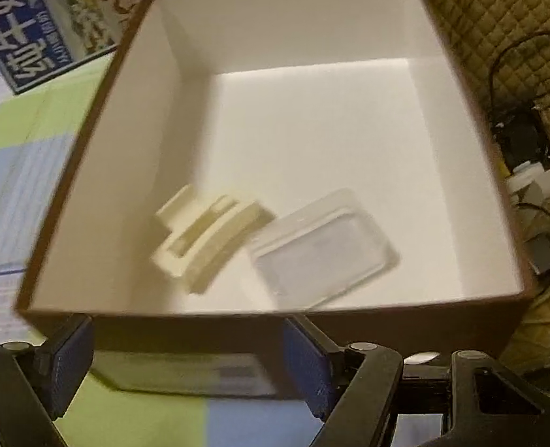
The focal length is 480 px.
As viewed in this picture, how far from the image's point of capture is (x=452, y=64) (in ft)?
0.976

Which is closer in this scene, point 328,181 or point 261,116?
point 328,181

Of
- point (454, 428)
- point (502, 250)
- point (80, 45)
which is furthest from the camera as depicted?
point (80, 45)

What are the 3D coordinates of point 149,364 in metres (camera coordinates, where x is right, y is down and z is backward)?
(-0.066, 0.078, -0.255)

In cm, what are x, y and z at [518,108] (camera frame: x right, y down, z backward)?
(42.9, -19.1, -76.1)

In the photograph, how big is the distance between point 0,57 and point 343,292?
48.9cm

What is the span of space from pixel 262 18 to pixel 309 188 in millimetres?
181

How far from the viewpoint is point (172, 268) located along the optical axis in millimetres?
333

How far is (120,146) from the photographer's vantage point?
351mm

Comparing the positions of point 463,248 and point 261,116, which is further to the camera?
point 261,116

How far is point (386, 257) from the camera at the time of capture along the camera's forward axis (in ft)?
1.136

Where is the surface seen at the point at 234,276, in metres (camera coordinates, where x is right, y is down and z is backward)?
(-0.029, 0.038, -0.356)

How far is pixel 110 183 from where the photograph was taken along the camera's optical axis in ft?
1.083

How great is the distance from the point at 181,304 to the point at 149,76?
206 millimetres

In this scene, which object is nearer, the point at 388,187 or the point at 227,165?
the point at 388,187

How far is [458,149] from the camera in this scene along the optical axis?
1.028ft

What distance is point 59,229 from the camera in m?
0.263

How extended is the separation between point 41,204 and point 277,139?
232mm

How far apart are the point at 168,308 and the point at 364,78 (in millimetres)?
291

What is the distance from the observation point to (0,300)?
36.9 cm

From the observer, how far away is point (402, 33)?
1.492 feet

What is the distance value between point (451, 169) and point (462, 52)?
0.444 meters

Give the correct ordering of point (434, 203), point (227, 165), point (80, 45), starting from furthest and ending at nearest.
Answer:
point (80, 45)
point (227, 165)
point (434, 203)
